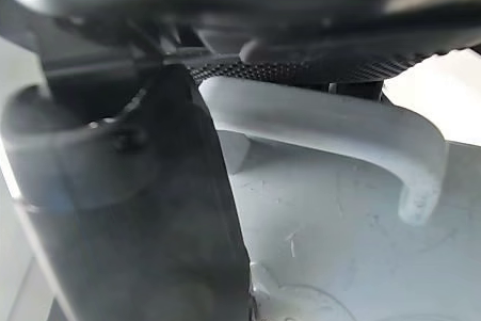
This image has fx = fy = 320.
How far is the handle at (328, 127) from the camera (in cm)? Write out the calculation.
Real span ≈ 5.3 cm
Opposite edges: (229, 78), (441, 183)
Apparent span = √((441 − 229)² + (183 − 78)²) = 237 px
Distance from the camera = focal length × real span ÷ apparent span = 320 × 5.3 ÷ 237 = 7.2 cm
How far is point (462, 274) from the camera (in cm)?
7.4
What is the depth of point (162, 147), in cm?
4.9
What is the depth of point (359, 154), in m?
0.069
